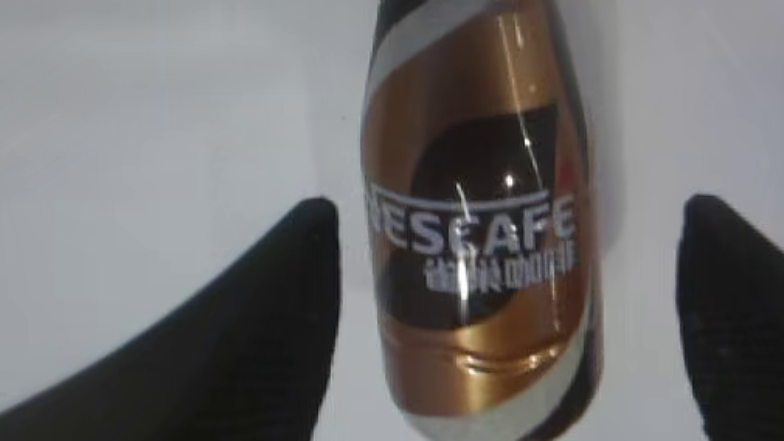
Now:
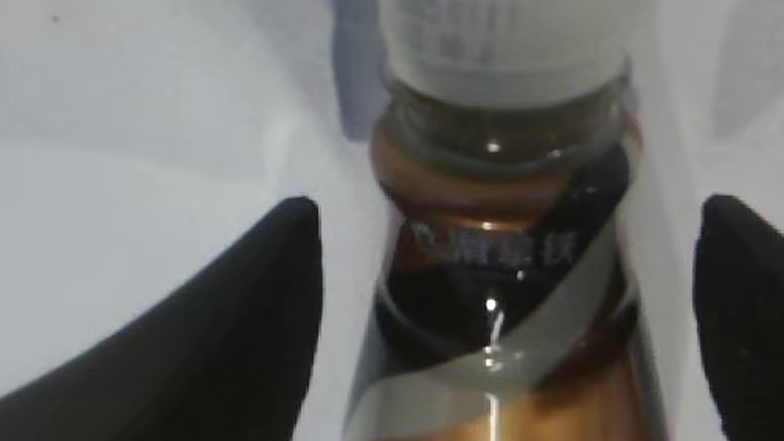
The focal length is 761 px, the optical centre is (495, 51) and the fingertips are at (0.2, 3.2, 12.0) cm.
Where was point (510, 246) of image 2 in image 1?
out of view
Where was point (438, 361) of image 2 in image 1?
[419, 3]
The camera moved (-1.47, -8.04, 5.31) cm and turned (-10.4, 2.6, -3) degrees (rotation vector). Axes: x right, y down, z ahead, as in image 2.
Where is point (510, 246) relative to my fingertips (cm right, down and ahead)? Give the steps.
Same point in image 1: out of view, so can't triangulate
Depth by eye: about 9.3 cm
Right of the camera = (x - centre x) * depth / focal length = (510 - 495) * 9.3 / 761 = 0.2 cm
Down from the camera = (y - centre y) * depth / focal length = (246 - 51) * 9.3 / 761 = 2.4 cm
From the fingertips = (right, down, depth) - fingertips = (0.2, 2.4, 9.3) - (0.2, 3.2, 12.0) = (0.0, -0.8, -2.7) cm
Would closing now pinch that exact spot? maybe
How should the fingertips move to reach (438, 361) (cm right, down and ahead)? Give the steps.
Same point in image 1: (419, 3)
Lens distortion: small
Without the rotation = (419, 3) rotated by (10.4, -2.6, 3) degrees = (388, -145)
Disparity in y = -145 - 361 = -506 px
Pixels from centre = -145 - 51 = -196 px
Depth = (focal length * move down - pixels from centre * move ahead) / disparity = (761 * (-8.04) - (-196) * 5.31) / (-506) = (-6118.44 - (-1040.76)) / (-506) = -5077.68 / (-506) = 10.0 cm
Right of the camera = (x - centre x) * depth / focal length = (438 - 495) * 10.0 / 761 = -0.7 cm
Down from the camera = (y - centre y) * depth / focal length = (361 - 51) * 10.0 / 761 = 4.1 cm
From the fingertips = (right, down, depth) - fingertips = (-0.7, 4.1, 10.0) - (0.2, 3.2, 12.0) = (-0.9, 0.9, -2.0) cm
Would closing now pinch that exact spot? yes
